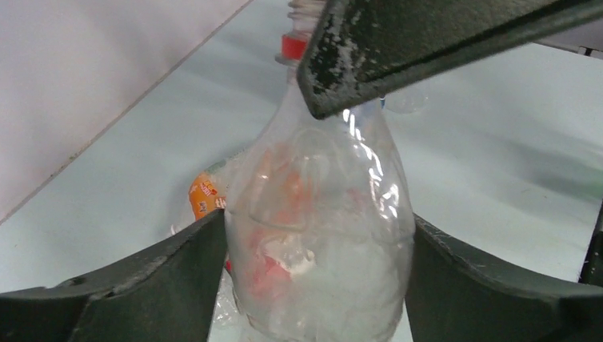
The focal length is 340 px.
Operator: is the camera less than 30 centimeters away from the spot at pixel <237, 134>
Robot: Nope
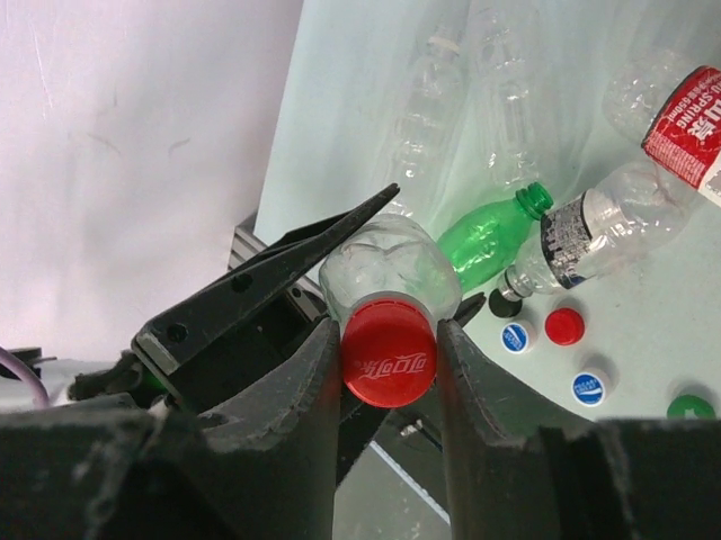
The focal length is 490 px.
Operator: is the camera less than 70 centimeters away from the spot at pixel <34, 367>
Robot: Yep
